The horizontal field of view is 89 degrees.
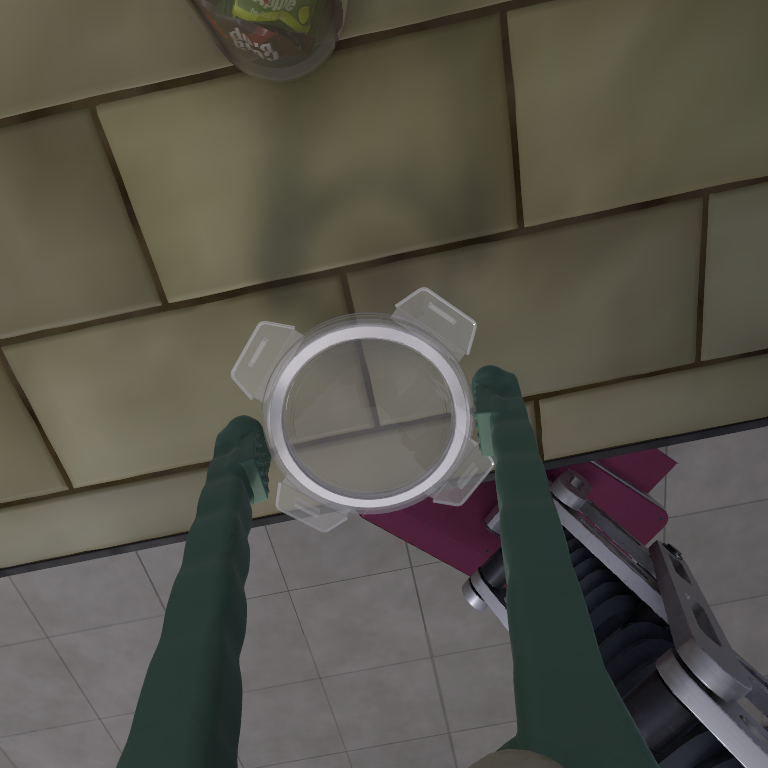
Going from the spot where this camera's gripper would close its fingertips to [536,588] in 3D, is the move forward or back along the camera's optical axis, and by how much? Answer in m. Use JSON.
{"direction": "back", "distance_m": 0.107}

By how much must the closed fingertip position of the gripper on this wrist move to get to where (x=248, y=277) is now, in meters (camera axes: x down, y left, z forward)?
(-0.072, 0.068, 0.039)

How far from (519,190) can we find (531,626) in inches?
8.12

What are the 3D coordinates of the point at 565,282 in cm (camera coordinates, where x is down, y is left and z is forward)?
(-5.7, -10.3, 21.9)

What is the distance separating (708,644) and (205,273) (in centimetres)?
52.3

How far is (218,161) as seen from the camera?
0.636 feet

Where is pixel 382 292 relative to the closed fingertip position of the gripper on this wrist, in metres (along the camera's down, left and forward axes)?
(-0.065, -0.006, 0.044)

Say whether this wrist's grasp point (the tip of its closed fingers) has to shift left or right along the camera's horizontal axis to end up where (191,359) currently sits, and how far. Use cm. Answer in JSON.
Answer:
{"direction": "left", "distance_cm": 10.5}

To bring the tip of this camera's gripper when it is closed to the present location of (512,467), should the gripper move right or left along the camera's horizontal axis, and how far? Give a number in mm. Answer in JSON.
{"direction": "right", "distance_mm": 40}

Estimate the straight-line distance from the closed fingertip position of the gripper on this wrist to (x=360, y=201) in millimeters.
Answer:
113

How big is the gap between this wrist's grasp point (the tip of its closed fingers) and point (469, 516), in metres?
0.758

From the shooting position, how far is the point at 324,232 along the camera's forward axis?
8.11 inches

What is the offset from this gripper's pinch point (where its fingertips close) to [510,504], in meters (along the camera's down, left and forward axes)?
(0.013, -0.035, -0.085)

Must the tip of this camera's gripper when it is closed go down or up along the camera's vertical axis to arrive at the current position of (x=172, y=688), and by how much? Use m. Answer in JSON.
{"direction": "down", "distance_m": 0.034}

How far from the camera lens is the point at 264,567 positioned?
1.199m

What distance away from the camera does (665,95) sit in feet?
0.631

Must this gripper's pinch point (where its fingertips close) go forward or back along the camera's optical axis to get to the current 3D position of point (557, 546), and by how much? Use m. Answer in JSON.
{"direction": "back", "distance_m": 0.099}

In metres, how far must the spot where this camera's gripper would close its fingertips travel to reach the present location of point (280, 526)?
1.108

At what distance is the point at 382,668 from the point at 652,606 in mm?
1158

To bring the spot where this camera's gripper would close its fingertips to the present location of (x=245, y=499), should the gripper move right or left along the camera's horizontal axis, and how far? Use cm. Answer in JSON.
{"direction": "left", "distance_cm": 3.7}
